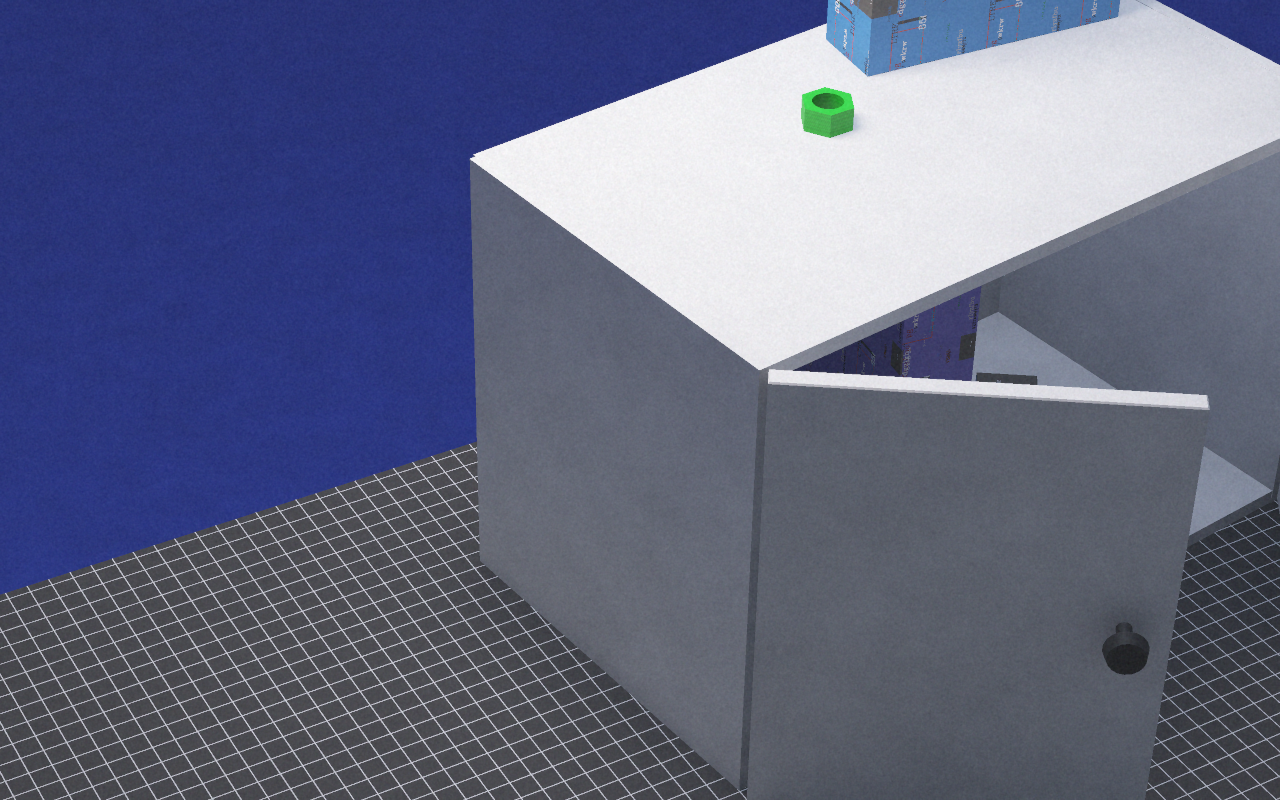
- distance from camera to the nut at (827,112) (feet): 5.9
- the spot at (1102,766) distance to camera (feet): 5.7
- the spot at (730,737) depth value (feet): 5.8
